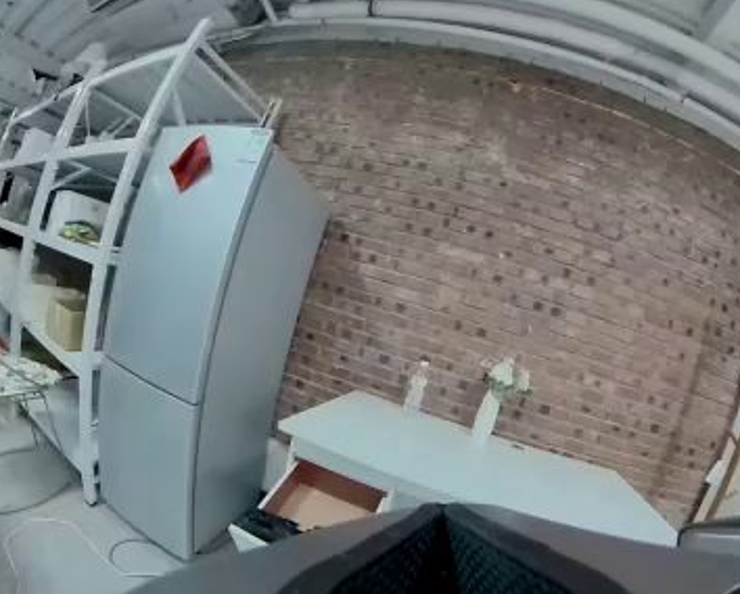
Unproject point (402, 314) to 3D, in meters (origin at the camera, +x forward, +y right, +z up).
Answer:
(1.349, 0.136, -0.074)

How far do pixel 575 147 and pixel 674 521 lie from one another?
1.886 m

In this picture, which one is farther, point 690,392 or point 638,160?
point 638,160

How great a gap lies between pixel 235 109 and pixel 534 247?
1.560 meters

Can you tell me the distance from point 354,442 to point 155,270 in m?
0.834

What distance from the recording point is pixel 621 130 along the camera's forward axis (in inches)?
46.18

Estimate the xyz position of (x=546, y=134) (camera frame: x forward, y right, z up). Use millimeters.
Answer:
(1276, 775, 786)

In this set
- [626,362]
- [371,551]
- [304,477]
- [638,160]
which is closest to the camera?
[371,551]

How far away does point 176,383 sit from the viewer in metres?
0.920

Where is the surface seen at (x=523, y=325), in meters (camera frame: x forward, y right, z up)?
(1.194, 0.627, -0.104)

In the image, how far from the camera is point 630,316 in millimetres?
1061

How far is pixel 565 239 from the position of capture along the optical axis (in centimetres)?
119.0

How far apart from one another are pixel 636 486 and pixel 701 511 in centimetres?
42.7

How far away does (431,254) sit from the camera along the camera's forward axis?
1348mm

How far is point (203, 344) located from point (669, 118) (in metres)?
2.254

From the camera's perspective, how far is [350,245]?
4.794 ft

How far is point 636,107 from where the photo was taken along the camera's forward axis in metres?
1.163

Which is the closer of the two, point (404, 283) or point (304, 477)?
point (304, 477)

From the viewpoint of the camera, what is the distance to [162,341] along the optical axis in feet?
3.123

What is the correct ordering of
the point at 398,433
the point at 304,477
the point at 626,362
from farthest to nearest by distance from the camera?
the point at 626,362 → the point at 398,433 → the point at 304,477

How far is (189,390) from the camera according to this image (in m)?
0.904

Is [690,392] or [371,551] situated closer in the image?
[371,551]

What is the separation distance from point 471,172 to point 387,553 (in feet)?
4.901
